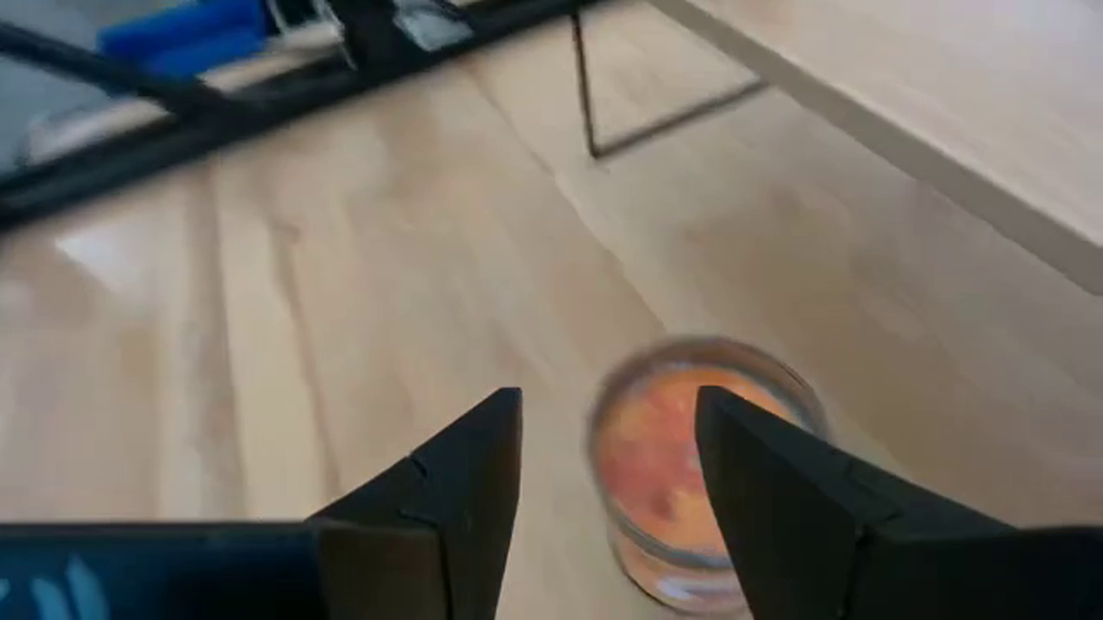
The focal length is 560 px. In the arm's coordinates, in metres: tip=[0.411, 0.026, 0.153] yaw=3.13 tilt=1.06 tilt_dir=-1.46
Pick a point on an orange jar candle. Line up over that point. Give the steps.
Orange jar candle: at (664, 531)
Going straight down, the gripper lands at: (642, 528)
Error right in the image ≈ 0.006 m
Error up in the image ≈ 0.000 m
Image right, in the arm's axes = (cos(yaw), sin(yaw)) = (cos(3.13), sin(3.13)) = (-1.000, 0.012)
Image up, in the arm's axes = (-sin(yaw), cos(yaw)) = (-0.012, -1.000)
Move = error right · image right + error up · image up = 0.006 · (-1.000, 0.012) + 0.000 · (-0.012, -1.000) = (-0.006, 0.000) m
Goal = tip + move = (0.411, 0.026) + (-0.006, 0.000) = (0.405, 0.026) m
Length of the move = √((-0.006)² + 0.000²) = 0.006 m
Lined up before the move (within 0.02 m)? 0.006 < 0.02, so yes
